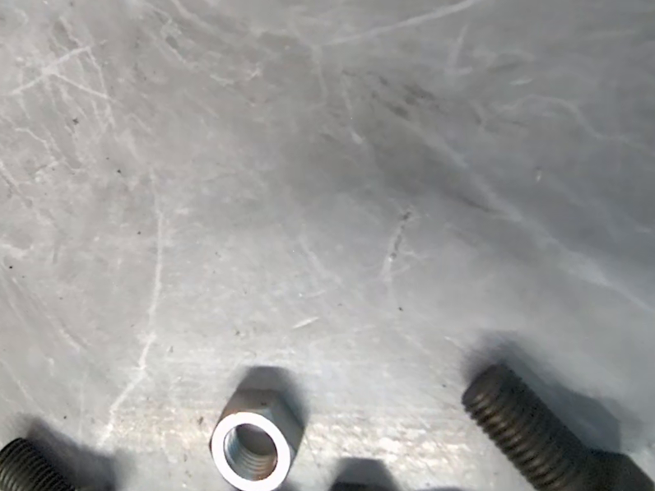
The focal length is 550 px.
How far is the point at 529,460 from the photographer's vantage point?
145mm

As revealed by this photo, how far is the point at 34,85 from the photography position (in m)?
0.162

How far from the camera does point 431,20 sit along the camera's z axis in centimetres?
14.4

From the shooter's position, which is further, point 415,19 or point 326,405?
point 326,405

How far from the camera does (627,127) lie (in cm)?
14.4

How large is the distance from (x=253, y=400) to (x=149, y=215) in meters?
0.061

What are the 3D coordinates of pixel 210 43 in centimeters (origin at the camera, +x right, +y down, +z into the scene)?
(-3.4, -5.5, 15.3)

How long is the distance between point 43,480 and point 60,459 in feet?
0.041

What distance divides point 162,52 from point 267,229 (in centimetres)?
5.8

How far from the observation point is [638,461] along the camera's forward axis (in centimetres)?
15.8

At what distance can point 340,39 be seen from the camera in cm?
14.8

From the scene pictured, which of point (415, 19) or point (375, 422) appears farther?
point (375, 422)

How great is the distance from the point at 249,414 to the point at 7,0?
0.142 metres

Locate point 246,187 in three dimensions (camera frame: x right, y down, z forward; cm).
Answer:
(-2.5, -1.6, 15.9)

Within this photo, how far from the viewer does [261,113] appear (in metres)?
0.155

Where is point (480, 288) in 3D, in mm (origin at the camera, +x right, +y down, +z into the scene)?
(38, 10, 155)

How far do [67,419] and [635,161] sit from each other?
0.183m

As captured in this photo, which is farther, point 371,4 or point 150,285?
point 150,285

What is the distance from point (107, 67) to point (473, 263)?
118 millimetres

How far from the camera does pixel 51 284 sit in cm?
17.4

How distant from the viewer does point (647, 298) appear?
0.150m
